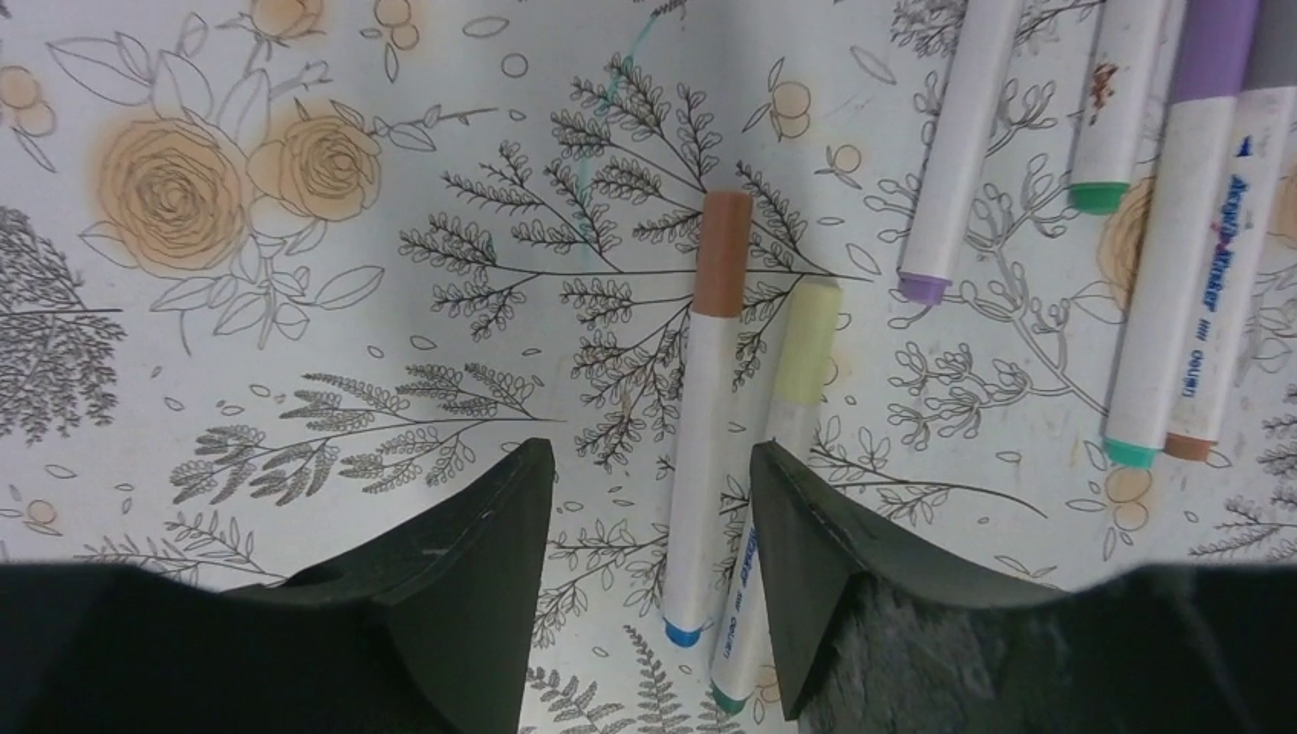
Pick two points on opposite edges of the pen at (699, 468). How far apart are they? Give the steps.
Actual size ≈ 12.3 cm
Edge pixels: (681, 646), (728, 191)
Size in pixels = √((728 - 681)² + (646 - 191)²) = 457 px
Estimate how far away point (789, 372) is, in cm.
17.0
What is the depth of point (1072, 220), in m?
0.170
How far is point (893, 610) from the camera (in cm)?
6.1
